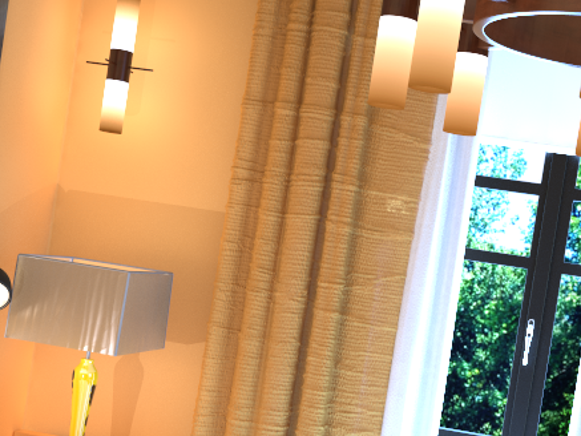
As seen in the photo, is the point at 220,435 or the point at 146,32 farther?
the point at 146,32

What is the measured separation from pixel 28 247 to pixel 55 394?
0.62m

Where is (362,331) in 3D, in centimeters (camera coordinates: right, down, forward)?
(27, 43, 445)

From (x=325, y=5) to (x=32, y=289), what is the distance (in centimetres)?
150

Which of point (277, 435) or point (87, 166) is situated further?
point (87, 166)

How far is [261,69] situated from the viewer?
4.56 m

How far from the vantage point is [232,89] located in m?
4.78

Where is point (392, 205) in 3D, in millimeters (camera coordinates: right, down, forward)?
(387, -47, 4448)

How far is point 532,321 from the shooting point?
467cm

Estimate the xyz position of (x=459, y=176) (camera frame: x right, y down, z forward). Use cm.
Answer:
(64, -16, 446)

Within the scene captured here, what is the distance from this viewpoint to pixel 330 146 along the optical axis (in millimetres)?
4501

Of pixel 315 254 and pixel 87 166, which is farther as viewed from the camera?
pixel 87 166

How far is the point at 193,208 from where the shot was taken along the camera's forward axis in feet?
15.7

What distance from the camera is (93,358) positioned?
15.9 ft

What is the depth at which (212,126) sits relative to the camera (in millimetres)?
4792

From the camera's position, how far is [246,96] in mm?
4552

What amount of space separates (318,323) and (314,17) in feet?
3.78

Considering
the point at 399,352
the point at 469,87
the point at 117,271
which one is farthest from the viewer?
the point at 399,352

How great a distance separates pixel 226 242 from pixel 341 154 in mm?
552

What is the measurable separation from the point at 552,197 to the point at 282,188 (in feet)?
3.60

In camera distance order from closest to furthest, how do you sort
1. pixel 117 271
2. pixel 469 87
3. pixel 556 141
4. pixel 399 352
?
pixel 469 87 → pixel 117 271 → pixel 399 352 → pixel 556 141

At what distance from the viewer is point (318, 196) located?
14.7 feet

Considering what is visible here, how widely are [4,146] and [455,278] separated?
1.75 metres
